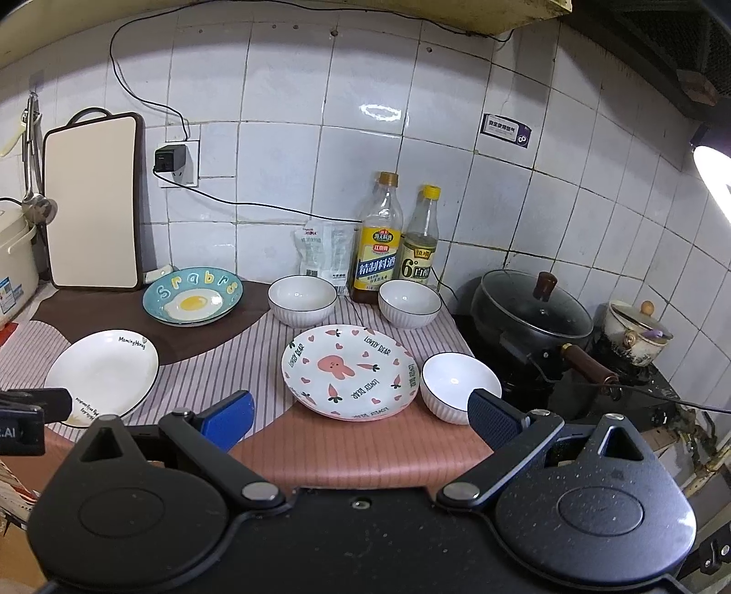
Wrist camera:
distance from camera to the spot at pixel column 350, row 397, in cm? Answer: 44 centimetres.
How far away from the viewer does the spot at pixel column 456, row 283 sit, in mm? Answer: 739 millimetres.
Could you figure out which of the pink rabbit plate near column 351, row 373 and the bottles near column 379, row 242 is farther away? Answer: The bottles.
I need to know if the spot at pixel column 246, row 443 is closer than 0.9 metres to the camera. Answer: Yes.
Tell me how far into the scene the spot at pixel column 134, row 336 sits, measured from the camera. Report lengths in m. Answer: 0.45 metres.
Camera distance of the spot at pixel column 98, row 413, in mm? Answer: 339 millimetres.
